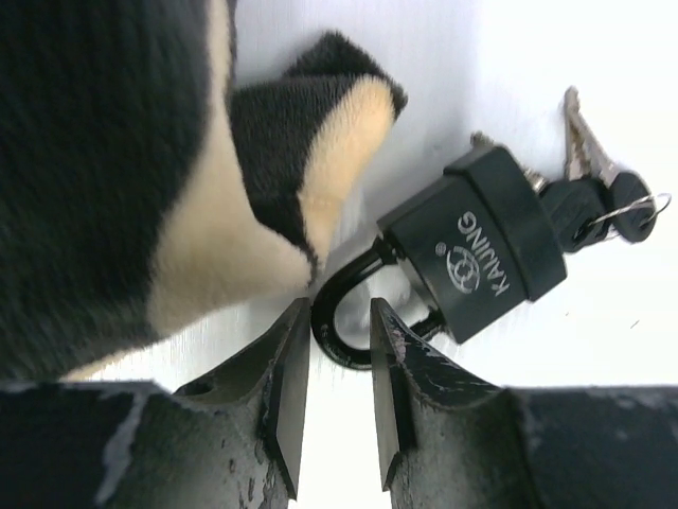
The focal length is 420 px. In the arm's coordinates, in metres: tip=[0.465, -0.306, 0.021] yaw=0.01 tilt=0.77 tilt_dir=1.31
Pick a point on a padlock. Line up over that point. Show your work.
Padlock: pixel (474, 244)
Spot straight below the gripper: (339, 307)
Offset right in the picture ≈ 0.040 m
Offset up in the picture ≈ 0.024 m
Picture right, in the arm's axes = (cos(yaw), sin(yaw)) = (cos(0.01), sin(0.01)) = (1.000, 0.010)
Picture up, in the arm's axes = (-sin(yaw), cos(yaw)) = (-0.010, 1.000)
Move = offset right × picture right + offset up × picture up = 0.040 × (1.000, 0.010) + 0.024 × (-0.010, 1.000) = (0.040, 0.024) m
New position = tip + move = (0.465, -0.306) + (0.040, 0.024) = (0.505, -0.282) m
Length of the move = √(0.040² + 0.024²) = 0.047 m
Lined up to begin with (within 0.02 m)? 0.047 ≥ 0.02, so no
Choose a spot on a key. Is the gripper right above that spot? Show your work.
Key: pixel (625, 186)
Spot straight below the gripper: (339, 307)
Offset right in the picture ≈ 0.119 m
Offset up in the picture ≈ 0.044 m
Picture right, in the arm's axes = (cos(yaw), sin(yaw)) = (cos(0.01), sin(0.01)) = (1.000, 0.010)
Picture up, in the arm's axes = (-sin(yaw), cos(yaw)) = (-0.010, 1.000)
Move = offset right × picture right + offset up × picture up = 0.119 × (1.000, 0.010) + 0.044 × (-0.010, 1.000) = (0.119, 0.045) m
New position = tip + move = (0.465, -0.306) + (0.119, 0.045) = (0.584, -0.261) m
Length of the move = √(0.119² + 0.045²) = 0.127 m
Lined up (within 0.02 m)? 0.127 ≥ 0.02, so no
